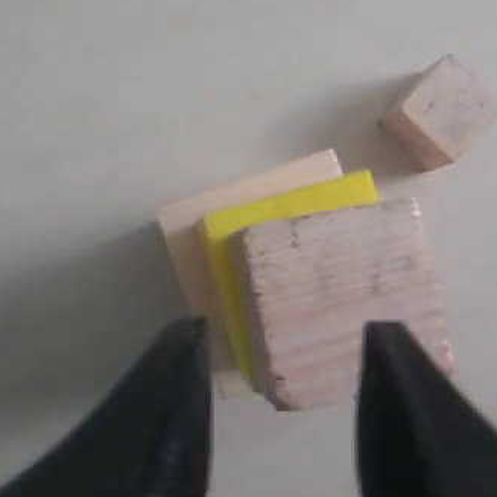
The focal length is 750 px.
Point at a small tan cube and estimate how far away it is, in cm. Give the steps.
Position in the image: (443, 114)
Opposite edges: (408, 150), (475, 80)
Size in the image = sqrt((475 - 408)^2 + (150 - 80)^2) = 97 px
True size: about 5.0 cm
Distance from the camera = focal length * true size / size in the image = 750 * 5.0 / 97 = 38.7 cm
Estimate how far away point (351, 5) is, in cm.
40.6
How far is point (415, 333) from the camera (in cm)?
20.0
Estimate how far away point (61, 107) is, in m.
0.38
